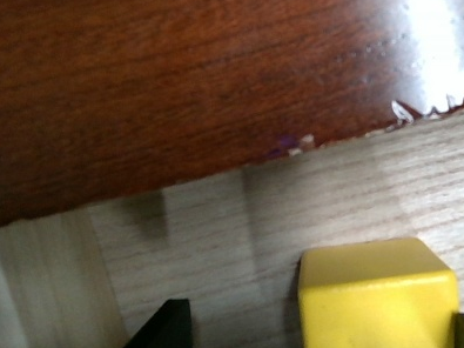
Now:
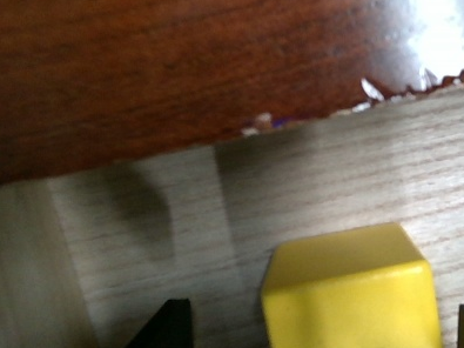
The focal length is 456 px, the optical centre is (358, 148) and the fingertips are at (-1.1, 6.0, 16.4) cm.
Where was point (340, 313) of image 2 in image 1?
[370, 315]
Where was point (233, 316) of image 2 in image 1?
[262, 327]
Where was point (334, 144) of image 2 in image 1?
[353, 160]
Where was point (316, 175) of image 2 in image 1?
[337, 190]
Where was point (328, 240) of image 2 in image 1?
[351, 250]
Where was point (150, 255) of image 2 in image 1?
[183, 271]
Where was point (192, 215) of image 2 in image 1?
[221, 232]
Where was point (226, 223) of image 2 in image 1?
[253, 239]
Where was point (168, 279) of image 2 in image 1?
[200, 293]
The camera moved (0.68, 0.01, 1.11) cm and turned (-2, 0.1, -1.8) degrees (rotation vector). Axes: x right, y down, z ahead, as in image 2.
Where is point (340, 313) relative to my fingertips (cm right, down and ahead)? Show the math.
Match in image 1: (370, 315)
Lens distortion: small
Without the rotation = (370, 315) rotated by (2, -0.1, 1.8) degrees = (364, 297)
Disparity in x = 364 - 340 = 24 px
Pixels from centre = 364 - 358 = 6 px
Depth = (focal length × move right - pixels from centre × move ahead) / disparity = (456 × 0.68 - 6 × 1.11) / 24 = (310.08 - 6.66) / 24 = 303.42 / 24 = 12.6 cm
Right of the camera = (x - centre x) × depth / focal length = (340 - 358) × 12.6 / 456 = -0.5 cm
Down from the camera = (y - centre y) × depth / focal length = (313 - 148) × 12.6 / 456 = 4.6 cm
From the fingertips = (right, down, depth) - fingertips = (-0.5, 4.6, 12.6) - (-1.1, 6.0, 16.4) = (0.6, -1.4, -3.8) cm
Between the fingers? no
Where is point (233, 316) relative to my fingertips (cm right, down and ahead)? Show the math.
Match in image 1: (262, 327)
Lens distortion: small
Without the rotation = (262, 327) rotated by (2, -0.1, 1.8) degrees = (257, 306)
Disparity in x = 257 - 233 = 24 px
Pixels from centre = 257 - 358 = -101 px
Depth = (focal length × move right - pixels from centre × move ahead) / disparity = (456 × 0.68 - (-101) × 1.11) / 24 = (310.08 - (-112.11)) / 24 = 422.19 / 24 = 17.6 cm
Right of the camera = (x - centre x) × depth / focal length = (233 - 358) × 17.6 / 456 = -4.8 cm
Down from the camera = (y - centre y) × depth / focal length = (316 - 148) × 17.6 / 456 = 6.5 cm
From the fingertips = (right, down, depth) - fingertips = (-4.8, 6.5, 17.6) - (-1.1, 6.0, 16.4) = (-3.7, 0.5, 1.2) cm
Between the fingers? maybe
